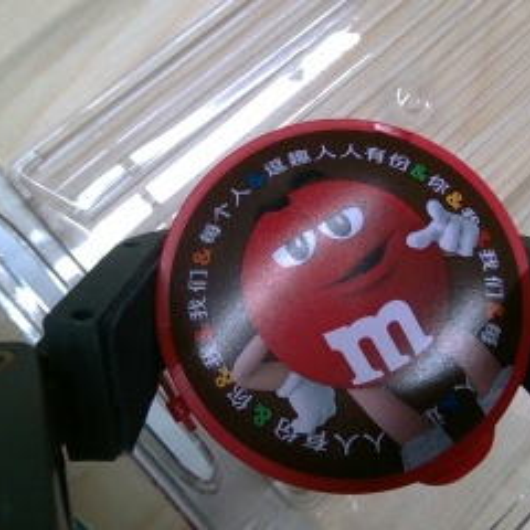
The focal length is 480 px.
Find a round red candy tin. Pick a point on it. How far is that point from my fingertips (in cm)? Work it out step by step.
Where the fingertips would meet: at (347, 273), depth ≈ 11.2 cm
Round red candy tin: at (345, 299), depth ≈ 6.8 cm
Ahead = object depth - fingertip depth = 6.8 - 11.2 = -4.4 cm
Right of the fingertips ≈ -0.4 cm
Down from the fingertips ≈ 0.3 cm
Straight-line distance = √(ahead² + right² + down²) = √((-4.4)² + (-0.4)² + 0.3²) = 4.4 cm
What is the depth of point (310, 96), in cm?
17.7
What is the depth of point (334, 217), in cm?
7.0
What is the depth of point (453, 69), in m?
0.183
